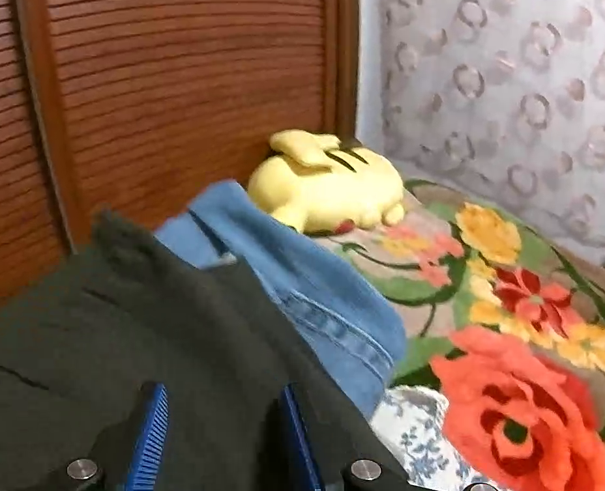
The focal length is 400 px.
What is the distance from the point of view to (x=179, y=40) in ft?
2.17

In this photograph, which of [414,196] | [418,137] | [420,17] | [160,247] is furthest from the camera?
[418,137]

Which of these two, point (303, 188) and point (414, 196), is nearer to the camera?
point (303, 188)

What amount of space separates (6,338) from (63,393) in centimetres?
4.5

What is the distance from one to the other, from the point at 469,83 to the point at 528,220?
61.9 centimetres

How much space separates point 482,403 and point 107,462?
625 mm

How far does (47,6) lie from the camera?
1.484 ft

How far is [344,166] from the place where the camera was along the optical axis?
904 mm

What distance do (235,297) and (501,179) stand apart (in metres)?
1.74

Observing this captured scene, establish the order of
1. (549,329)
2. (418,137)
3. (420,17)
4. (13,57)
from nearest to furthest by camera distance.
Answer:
(13,57) → (549,329) → (420,17) → (418,137)

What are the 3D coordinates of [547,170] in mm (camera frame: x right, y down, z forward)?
(1028, -338, 1466)

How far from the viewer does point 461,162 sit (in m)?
1.75

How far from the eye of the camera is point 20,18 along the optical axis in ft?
1.44

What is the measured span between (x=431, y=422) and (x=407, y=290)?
0.32 m

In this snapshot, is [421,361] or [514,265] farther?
[514,265]

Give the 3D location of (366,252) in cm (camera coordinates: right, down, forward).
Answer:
(13.0, 1.3, 82.7)

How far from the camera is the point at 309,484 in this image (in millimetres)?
71

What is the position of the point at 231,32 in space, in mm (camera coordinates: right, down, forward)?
(-120, -433, 743)

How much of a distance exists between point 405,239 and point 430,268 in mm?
98

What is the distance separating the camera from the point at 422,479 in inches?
16.13

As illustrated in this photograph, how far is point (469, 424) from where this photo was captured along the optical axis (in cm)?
53.2

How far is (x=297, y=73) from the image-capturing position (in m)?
0.93

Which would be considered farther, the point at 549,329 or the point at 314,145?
the point at 314,145
